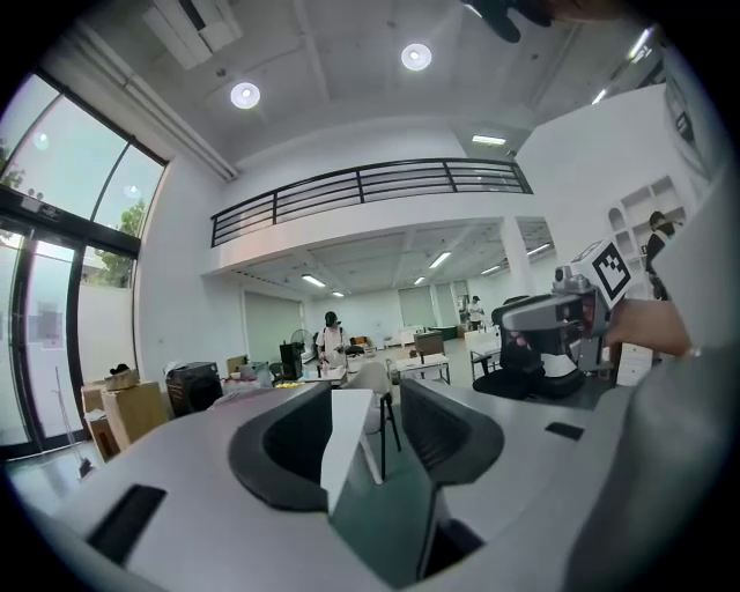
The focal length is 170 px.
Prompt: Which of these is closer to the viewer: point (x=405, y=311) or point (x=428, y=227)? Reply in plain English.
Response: Looks like point (x=428, y=227).

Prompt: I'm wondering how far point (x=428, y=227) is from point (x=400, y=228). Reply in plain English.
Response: They're about 1.4 ft apart.

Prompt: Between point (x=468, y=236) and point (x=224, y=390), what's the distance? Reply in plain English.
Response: That's roughly 17.5 ft.

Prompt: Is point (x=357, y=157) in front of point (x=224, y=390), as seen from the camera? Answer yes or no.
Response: No.

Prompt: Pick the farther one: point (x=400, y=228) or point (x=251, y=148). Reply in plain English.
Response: point (x=251, y=148)

